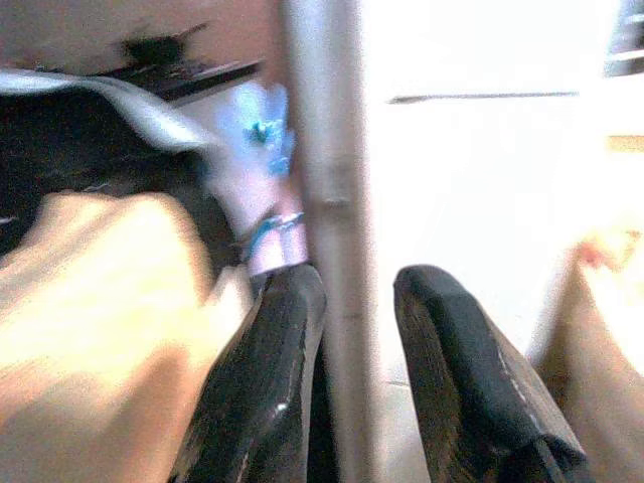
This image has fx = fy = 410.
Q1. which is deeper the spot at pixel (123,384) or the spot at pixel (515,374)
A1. the spot at pixel (123,384)

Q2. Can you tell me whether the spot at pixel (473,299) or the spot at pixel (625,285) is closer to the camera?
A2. the spot at pixel (473,299)

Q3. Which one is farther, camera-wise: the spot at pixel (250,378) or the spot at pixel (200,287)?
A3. the spot at pixel (200,287)

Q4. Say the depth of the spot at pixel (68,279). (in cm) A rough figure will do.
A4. 12 cm

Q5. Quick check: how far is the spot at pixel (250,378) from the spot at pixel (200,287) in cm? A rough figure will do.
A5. 14 cm

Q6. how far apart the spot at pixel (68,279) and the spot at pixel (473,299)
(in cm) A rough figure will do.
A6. 12 cm

